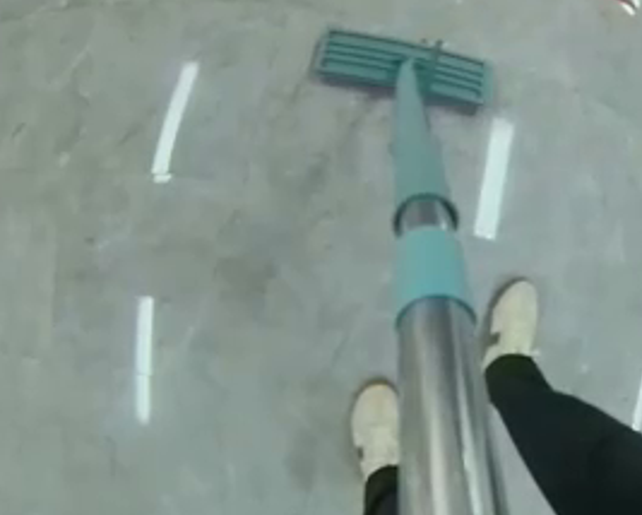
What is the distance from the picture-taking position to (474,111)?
700 mm

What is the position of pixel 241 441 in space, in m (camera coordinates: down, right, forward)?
(0.348, -0.173, 0.670)

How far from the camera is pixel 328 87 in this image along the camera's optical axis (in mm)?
713

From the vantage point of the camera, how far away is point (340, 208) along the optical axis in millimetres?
695

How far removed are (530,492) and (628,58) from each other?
1127 millimetres

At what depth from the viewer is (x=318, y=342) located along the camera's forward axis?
26.71 inches

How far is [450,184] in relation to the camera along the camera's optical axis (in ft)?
2.268

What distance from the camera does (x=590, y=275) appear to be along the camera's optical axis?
650 millimetres

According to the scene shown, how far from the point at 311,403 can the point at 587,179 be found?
76.5cm

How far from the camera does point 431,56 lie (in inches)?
27.24

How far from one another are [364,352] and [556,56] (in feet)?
2.598

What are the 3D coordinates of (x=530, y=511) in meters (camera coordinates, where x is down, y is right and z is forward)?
(0.576, 0.458, 0.590)

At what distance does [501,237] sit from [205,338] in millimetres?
604

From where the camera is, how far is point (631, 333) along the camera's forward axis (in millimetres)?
628

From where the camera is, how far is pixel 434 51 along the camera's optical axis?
2.278 feet

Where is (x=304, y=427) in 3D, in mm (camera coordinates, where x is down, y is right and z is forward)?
(324, -46, 667)

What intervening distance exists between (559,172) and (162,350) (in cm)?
87.7

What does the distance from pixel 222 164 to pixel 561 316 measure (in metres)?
0.740
